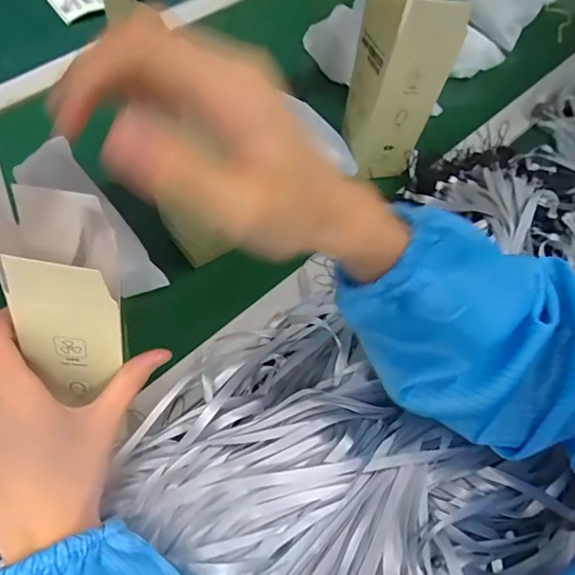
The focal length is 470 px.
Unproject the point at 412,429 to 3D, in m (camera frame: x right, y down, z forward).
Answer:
(0.094, 0.111, 0.356)

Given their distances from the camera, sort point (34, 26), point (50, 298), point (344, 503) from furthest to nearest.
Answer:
point (34, 26), point (344, 503), point (50, 298)

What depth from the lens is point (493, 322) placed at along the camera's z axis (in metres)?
0.288

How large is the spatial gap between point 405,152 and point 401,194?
4.5 cm

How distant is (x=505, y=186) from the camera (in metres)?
0.501

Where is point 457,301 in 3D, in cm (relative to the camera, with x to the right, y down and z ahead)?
(9.3, 1.0, 27.0)

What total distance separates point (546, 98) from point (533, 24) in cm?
19.2

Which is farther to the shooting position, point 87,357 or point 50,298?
point 87,357

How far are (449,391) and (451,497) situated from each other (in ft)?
0.301

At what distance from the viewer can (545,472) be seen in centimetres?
36.4

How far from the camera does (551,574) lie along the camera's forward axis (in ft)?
1.121

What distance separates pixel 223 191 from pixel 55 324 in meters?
0.135

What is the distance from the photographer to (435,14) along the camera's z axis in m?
0.434

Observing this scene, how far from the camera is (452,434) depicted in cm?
35.4

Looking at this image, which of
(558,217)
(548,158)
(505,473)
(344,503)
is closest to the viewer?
(344,503)

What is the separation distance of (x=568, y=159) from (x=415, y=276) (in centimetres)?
48.2

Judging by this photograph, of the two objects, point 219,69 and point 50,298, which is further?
point 50,298

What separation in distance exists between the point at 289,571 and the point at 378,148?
1.418 feet

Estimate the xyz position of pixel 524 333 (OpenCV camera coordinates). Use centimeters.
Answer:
(15.2, 3.3, 31.7)

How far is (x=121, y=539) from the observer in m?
0.231

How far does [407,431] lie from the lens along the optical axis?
35.5cm

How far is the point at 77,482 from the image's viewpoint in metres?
0.239

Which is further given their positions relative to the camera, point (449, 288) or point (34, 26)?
point (34, 26)
